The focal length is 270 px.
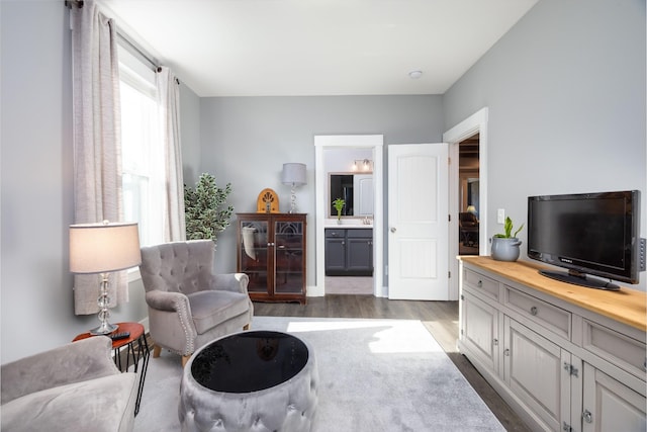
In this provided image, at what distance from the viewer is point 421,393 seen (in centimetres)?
178

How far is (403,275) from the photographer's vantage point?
3.64 metres

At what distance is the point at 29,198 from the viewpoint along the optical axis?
1.62 meters

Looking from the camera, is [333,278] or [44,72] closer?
[44,72]

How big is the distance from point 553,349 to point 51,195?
3.01 m

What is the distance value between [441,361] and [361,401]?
32.6 inches

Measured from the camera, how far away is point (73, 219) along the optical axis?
1.90 meters

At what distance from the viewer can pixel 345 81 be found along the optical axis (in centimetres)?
335

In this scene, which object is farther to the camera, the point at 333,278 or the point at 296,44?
the point at 333,278

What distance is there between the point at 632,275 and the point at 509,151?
1.48 m

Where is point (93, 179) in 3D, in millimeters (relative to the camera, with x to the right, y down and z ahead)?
(-1606, -254, 1900)

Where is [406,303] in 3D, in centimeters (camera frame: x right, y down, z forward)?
(108, 113, 353)

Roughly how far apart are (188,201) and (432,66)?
3.23 metres

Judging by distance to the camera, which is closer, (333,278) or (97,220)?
(97,220)

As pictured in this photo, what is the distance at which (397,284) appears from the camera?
3641 millimetres

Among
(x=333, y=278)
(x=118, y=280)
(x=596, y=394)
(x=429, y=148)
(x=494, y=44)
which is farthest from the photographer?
(x=333, y=278)

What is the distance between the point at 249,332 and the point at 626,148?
2.38 meters

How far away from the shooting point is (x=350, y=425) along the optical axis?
1506 millimetres

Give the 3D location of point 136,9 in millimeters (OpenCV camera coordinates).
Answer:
(-1471, -1627, 2146)

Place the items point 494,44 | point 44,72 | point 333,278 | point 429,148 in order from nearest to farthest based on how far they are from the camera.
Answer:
point 44,72 → point 494,44 → point 429,148 → point 333,278

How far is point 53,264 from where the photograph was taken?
1758mm

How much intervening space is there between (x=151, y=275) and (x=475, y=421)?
2379mm

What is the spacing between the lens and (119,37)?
2355mm
